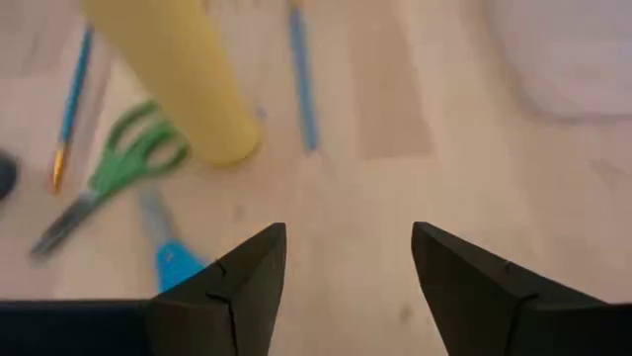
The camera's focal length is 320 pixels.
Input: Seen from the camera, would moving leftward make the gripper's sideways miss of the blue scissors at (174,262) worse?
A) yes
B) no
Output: B)
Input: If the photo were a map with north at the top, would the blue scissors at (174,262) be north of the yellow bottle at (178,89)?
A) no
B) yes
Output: A)
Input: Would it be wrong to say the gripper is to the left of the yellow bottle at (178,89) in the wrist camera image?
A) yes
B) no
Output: A)
